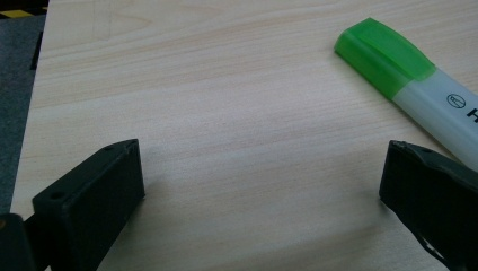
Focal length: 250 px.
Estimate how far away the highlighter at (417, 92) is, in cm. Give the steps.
True span ≈ 2.3 cm
Opposite edges: (402, 110), (437, 69)
Apparent span = √((437 - 402)² + (110 - 69)²) = 54 px
Distance from the camera = focal length · true span / apparent span = 250 · 2.3 / 54 = 10.6 cm
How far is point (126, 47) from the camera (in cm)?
12.9
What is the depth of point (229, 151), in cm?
10.2
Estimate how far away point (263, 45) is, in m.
0.131
